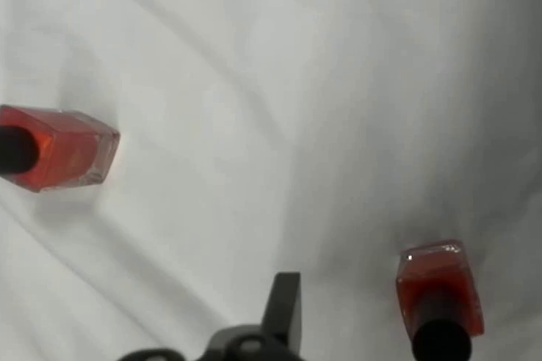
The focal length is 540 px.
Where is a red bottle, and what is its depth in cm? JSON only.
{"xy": [43, 147], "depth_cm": 20.4}
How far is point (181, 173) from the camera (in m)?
0.238
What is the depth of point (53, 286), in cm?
25.4
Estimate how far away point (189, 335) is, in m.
0.248
